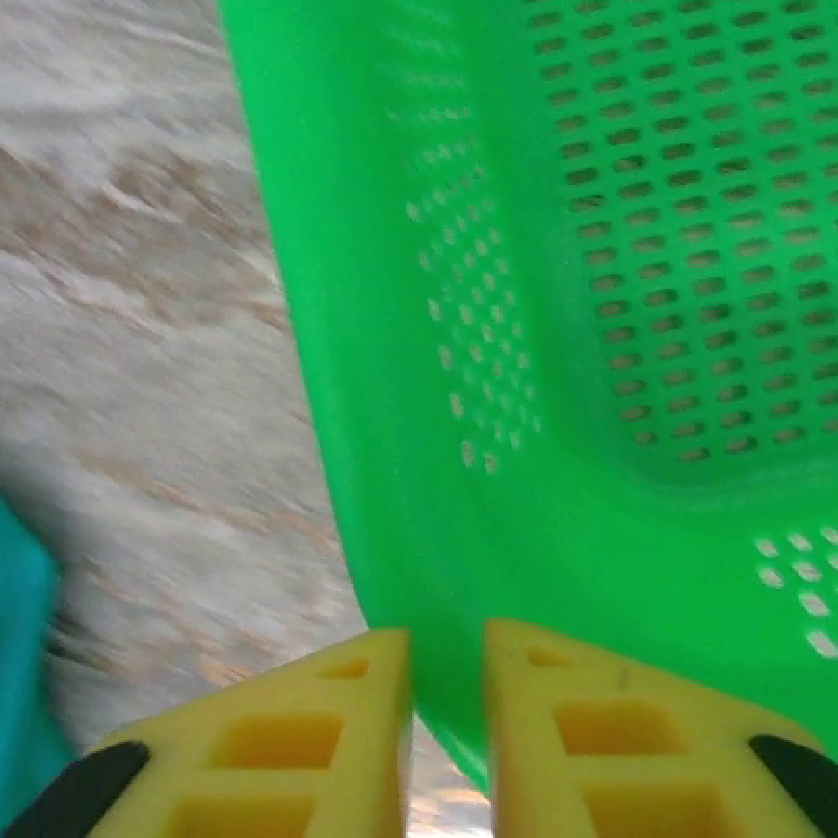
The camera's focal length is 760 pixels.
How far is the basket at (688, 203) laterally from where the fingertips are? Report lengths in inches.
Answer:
Something like 2 in right.
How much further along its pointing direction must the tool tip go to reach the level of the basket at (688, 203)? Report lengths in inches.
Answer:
Something like 4 in.
